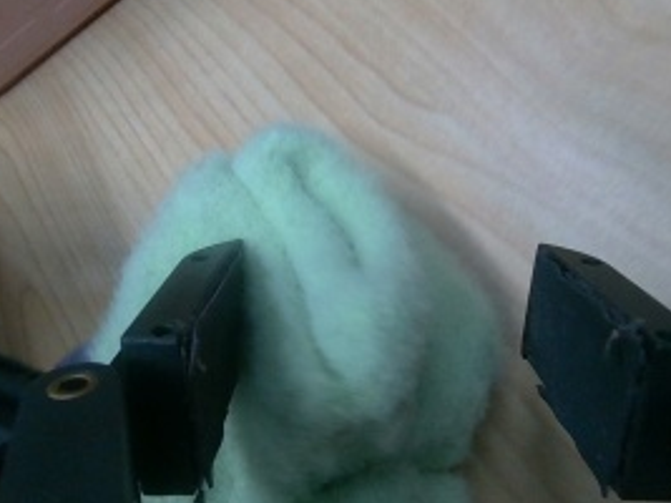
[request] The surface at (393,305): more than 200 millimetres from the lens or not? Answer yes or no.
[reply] no
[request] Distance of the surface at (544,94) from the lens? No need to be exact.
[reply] 14 centimetres.
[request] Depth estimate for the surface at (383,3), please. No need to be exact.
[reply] It's about 17 centimetres away.
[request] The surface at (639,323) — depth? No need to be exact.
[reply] Its depth is about 7 centimetres.
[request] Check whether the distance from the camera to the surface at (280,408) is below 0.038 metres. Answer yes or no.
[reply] no
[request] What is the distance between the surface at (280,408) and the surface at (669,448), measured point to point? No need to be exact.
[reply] Roughly 5 centimetres in a straight line.
